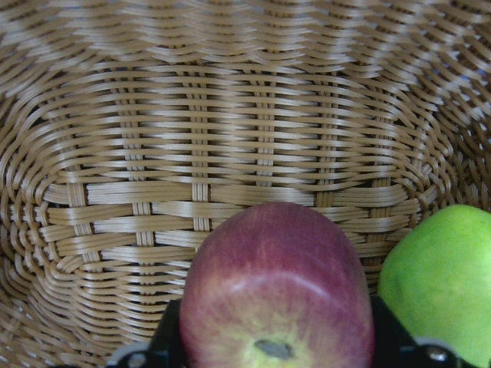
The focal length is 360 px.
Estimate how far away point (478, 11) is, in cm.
13.7
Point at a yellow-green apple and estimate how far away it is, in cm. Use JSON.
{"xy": [435, 275], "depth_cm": 14.4}
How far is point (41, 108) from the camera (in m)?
0.166
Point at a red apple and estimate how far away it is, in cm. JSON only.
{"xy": [275, 297], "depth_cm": 11.9}
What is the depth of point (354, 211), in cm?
19.0
